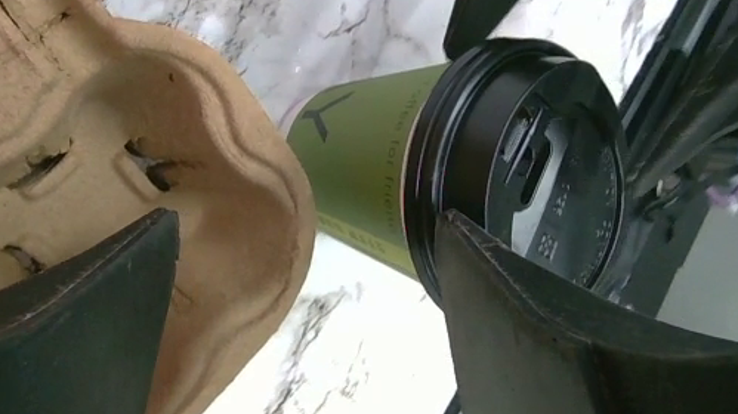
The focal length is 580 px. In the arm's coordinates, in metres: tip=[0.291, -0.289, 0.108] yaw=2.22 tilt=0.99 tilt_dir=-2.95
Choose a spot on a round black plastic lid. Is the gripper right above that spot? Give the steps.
Round black plastic lid: at (525, 166)
Going straight down, the gripper lands at: (235, 206)
Offset right in the picture ≈ 0.054 m
Offset up in the picture ≈ 0.014 m
Picture right, in the arm's axes = (cos(yaw), sin(yaw)) = (cos(2.22), sin(2.22)) = (-0.605, 0.797)
Picture up, in the arm's axes = (-sin(yaw), cos(yaw)) = (-0.797, -0.605)
Move = offset right × picture right + offset up × picture up = 0.054 × (-0.605, 0.797) + 0.014 × (-0.797, -0.605) = (-0.044, 0.035) m
Target = tip + move = (0.291, -0.289) + (-0.044, 0.035) = (0.247, -0.254) m
Distance to move = √((-0.044)² + 0.035²) = 0.056 m
Lined up (within 0.02 m)? 0.056 ≥ 0.02, so no
